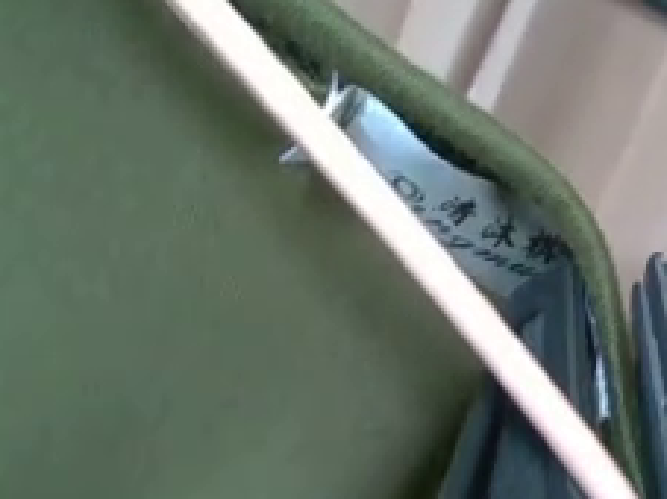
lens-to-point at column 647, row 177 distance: 54.3 cm.
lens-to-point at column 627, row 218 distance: 55.7 cm.
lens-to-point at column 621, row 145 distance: 55.0 cm.
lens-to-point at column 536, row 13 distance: 56.2 cm.
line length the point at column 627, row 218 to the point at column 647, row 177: 2.9 cm.
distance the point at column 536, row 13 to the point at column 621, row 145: 9.2 cm.
